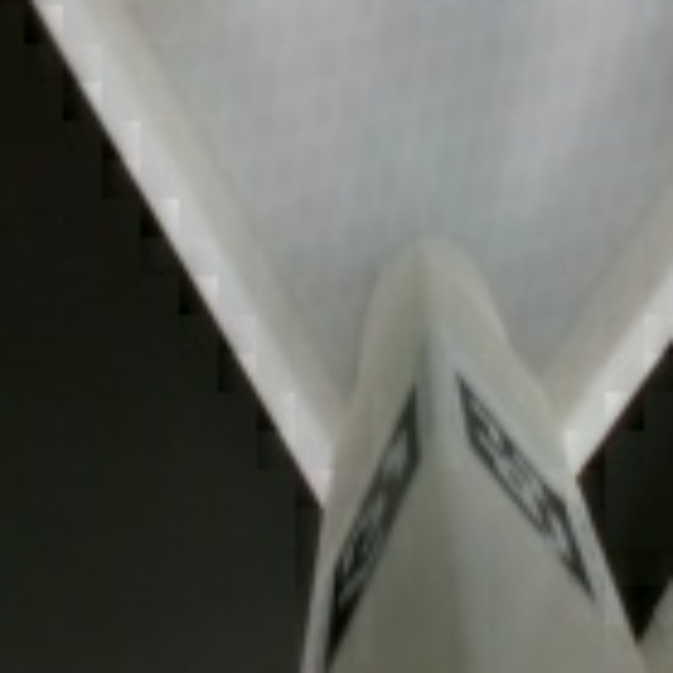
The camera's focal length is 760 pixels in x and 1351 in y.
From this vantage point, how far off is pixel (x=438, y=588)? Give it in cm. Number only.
6.5

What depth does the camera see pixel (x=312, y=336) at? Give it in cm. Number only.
18.1

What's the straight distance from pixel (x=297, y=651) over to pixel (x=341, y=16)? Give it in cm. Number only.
8.8

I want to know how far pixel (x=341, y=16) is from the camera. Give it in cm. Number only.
17.1

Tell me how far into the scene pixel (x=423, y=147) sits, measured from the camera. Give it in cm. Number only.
17.3

